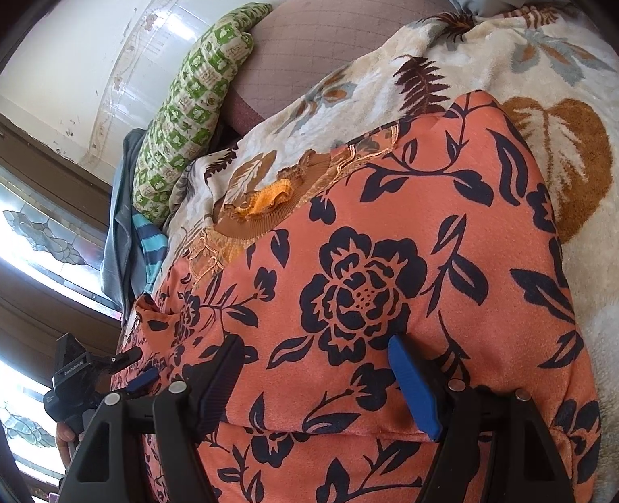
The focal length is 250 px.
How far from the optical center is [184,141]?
0.44 metres

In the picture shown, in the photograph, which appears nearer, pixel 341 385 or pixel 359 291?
pixel 341 385

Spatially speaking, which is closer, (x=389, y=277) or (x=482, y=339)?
(x=482, y=339)

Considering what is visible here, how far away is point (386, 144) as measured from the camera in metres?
0.16

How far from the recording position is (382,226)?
0.13 m

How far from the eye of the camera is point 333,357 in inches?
4.73

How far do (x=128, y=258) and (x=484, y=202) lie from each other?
72.6 centimetres

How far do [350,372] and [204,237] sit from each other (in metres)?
0.24

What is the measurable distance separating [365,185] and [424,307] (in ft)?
0.27

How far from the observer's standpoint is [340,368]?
115 millimetres

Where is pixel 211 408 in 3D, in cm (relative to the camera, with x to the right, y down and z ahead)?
(-3.5, 5.4, 6.8)

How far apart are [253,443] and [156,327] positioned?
0.19 m

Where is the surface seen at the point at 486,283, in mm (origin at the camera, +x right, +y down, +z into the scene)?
(70, 11, 79)

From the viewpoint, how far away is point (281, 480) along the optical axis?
0.09 meters

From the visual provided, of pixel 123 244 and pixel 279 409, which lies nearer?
pixel 279 409

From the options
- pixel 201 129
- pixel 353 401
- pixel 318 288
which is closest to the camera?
pixel 353 401

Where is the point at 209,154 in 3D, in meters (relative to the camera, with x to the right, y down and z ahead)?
(-0.209, -0.206, 0.462)

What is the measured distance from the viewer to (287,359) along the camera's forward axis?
0.451 feet

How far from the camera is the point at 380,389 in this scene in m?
0.10

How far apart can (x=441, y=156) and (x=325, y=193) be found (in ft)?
0.26

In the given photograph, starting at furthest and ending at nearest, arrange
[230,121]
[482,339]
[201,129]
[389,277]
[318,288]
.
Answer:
[230,121]
[201,129]
[318,288]
[389,277]
[482,339]

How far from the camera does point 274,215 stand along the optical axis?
0.22 metres

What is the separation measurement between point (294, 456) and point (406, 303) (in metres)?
0.10
